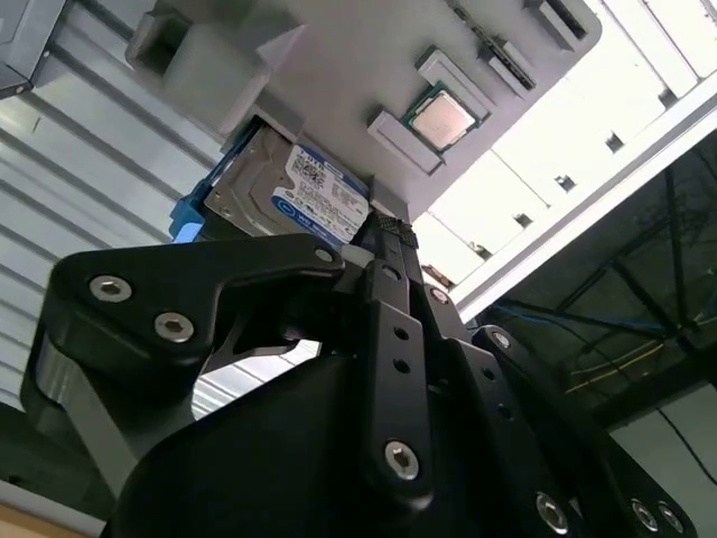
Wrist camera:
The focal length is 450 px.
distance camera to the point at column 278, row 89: 28.6 centimeters.
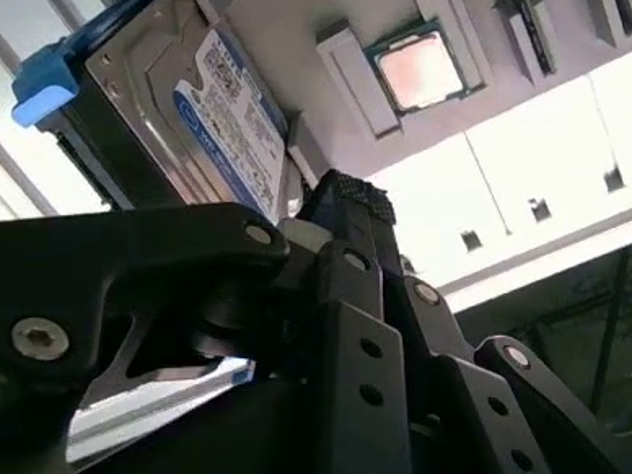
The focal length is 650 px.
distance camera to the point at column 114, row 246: 9.2 centimeters.
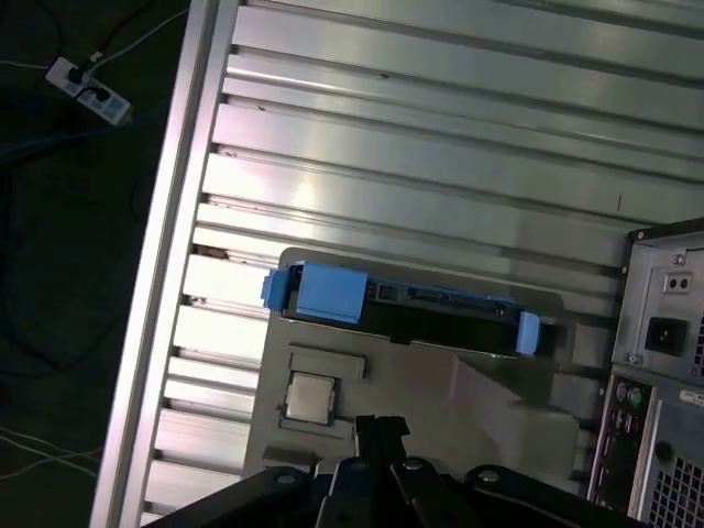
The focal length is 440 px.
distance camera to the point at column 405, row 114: 34.2 centimeters.
